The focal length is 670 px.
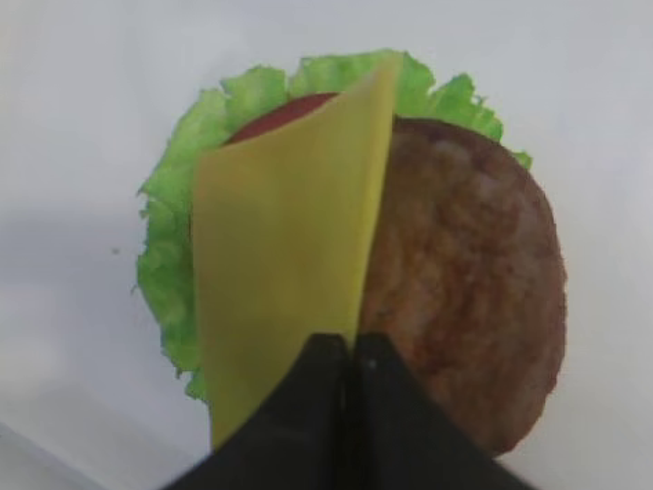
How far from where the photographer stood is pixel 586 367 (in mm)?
196

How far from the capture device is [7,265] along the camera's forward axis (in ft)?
0.794

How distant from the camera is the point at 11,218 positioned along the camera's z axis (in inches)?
9.49

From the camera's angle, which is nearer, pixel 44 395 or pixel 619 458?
pixel 619 458

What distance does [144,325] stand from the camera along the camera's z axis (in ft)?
0.755

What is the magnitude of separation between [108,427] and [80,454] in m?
0.015

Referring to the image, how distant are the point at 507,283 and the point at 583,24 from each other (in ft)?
0.287

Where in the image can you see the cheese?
[286,239]

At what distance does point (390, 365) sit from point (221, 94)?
0.384 ft

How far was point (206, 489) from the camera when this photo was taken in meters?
0.068

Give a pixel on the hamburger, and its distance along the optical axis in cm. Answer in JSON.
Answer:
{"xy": [459, 282], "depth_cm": 16.2}

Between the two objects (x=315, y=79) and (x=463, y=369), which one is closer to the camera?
(x=463, y=369)

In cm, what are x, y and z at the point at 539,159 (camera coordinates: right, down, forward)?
(6.3, -2.5, 19.8)

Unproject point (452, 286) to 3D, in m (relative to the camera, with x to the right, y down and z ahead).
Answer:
(0.031, 0.010, 0.163)

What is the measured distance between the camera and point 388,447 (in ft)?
0.258

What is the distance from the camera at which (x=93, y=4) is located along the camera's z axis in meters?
0.231

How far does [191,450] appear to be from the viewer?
22.7cm

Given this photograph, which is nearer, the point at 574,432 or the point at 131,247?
the point at 574,432

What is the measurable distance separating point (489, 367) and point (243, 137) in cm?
9.0
